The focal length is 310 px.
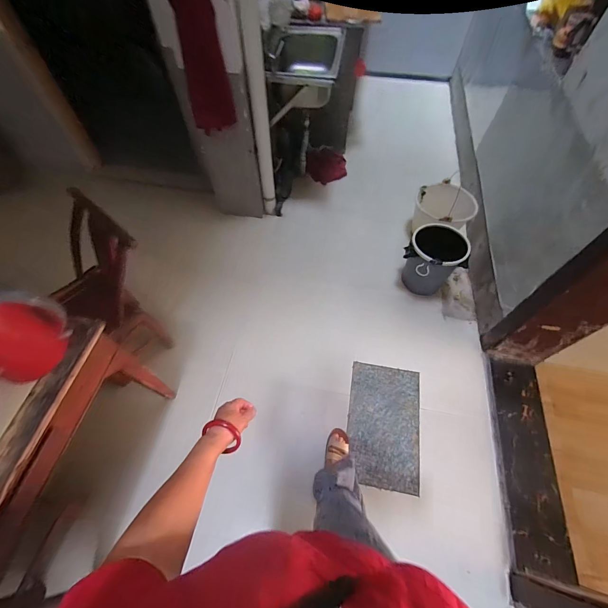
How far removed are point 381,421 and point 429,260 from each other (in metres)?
0.745

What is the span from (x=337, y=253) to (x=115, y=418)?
5.899 feet

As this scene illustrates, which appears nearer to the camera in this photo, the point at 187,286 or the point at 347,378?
the point at 347,378

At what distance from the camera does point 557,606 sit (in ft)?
2.710

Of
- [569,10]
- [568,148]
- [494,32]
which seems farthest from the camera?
[494,32]

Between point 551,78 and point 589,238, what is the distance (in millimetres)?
834

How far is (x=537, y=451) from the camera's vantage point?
1220mm

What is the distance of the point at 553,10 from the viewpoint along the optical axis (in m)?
1.350

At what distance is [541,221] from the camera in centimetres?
120.3

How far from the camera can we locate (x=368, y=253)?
248.3cm

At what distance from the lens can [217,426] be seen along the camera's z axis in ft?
1.851

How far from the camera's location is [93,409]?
110.1cm

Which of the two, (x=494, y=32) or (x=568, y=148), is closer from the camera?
(x=568, y=148)

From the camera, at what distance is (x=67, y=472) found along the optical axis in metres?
1.032

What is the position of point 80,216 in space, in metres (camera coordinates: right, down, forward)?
(-0.800, -0.311, 1.094)

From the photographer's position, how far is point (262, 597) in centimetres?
22.6

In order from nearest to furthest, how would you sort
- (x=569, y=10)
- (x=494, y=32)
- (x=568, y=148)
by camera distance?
(x=568, y=148), (x=569, y=10), (x=494, y=32)

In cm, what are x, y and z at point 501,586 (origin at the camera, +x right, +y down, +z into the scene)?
(65.6, 93.8, 101.5)

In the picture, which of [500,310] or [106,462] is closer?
[106,462]

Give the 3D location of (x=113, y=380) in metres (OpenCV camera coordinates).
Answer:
(-0.727, 0.290, 1.163)

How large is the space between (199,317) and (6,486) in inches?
34.83

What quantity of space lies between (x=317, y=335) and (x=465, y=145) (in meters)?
1.805

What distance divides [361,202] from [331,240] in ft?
1.377
